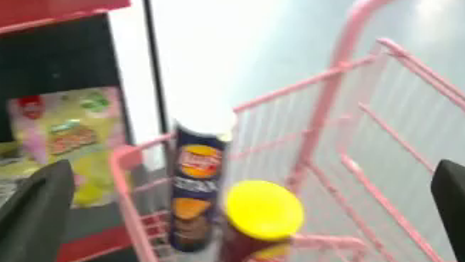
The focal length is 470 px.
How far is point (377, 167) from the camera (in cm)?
173.0
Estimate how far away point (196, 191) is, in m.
0.57
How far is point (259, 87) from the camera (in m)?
2.10
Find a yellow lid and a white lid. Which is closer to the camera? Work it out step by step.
Yellow lid: at (263, 207), depth: about 41.3 cm
White lid: at (205, 121), depth: about 51.4 cm
Comparison: 41.3 < 51.4
Answer: yellow lid
